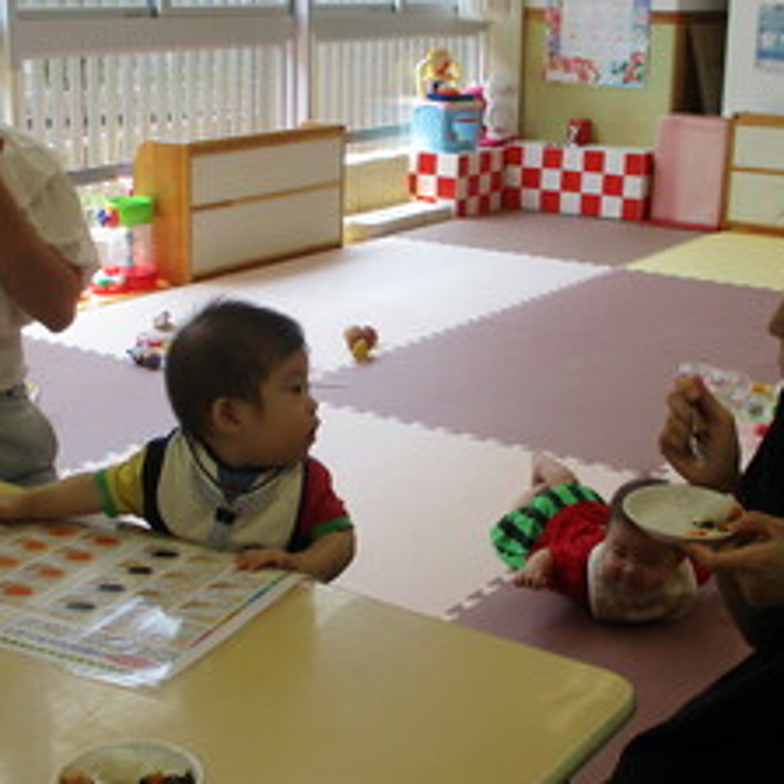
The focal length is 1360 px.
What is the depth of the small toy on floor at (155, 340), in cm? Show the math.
Opposite edges: (165, 310), (143, 368)
Actual size ≈ 18.1 cm
Apparent size = √((165 - 143)² + (368 - 310)²) = 62 px
Depth = focal length × actual size / apparent size = 1360 × 18.1 / 62 = 397.0 cm
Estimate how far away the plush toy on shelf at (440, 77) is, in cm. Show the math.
Opposite edges: (440, 47), (440, 100)
Actual size ≈ 24.9 cm
Apparent size = 100 - 47 = 53 px
Depth = focal length × actual size / apparent size = 1360 × 24.9 / 53 = 638.9 cm
